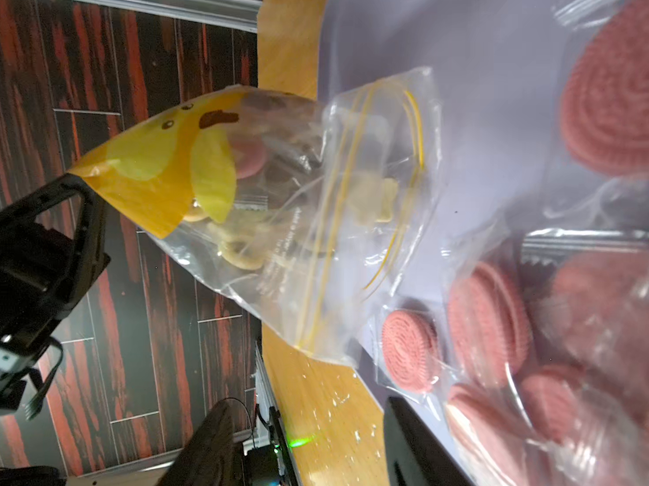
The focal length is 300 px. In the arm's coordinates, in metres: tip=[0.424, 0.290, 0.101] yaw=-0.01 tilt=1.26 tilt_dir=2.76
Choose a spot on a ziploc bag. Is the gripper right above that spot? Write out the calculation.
Ziploc bag: pixel (268, 212)
Where the gripper would land: (474, 377)
Gap right in the picture ~ -0.067 m
Gap up in the picture ~ 0.061 m
Picture right, in the arm's axes = (cos(yaw), sin(yaw)) = (cos(-0.01), sin(-0.01)) = (1.000, -0.010)
Picture up, in the arm's axes = (-sin(yaw), cos(yaw)) = (0.010, 1.000)
Move = gap right * picture right + gap up * picture up = -0.067 * (1.000, -0.010) + 0.061 * (0.010, 1.000) = (-0.066, 0.062) m
New position = tip + move = (0.424, 0.290) + (-0.066, 0.062) = (0.358, 0.352) m
Distance to move = sqrt((-0.066)**2 + 0.062**2) = 0.091 m
Lined up (within 0.02 m)? 0.091 >= 0.02, so no
